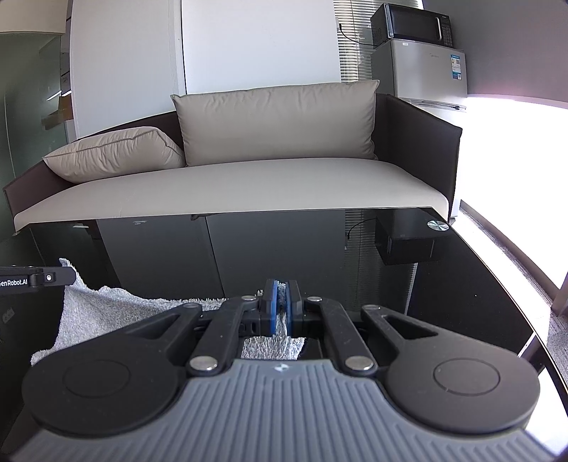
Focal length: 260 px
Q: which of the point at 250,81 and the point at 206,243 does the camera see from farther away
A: The point at 250,81.
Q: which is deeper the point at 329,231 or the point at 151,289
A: The point at 329,231.
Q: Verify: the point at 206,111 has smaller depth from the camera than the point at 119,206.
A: No.
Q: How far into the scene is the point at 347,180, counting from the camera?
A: 757 mm.
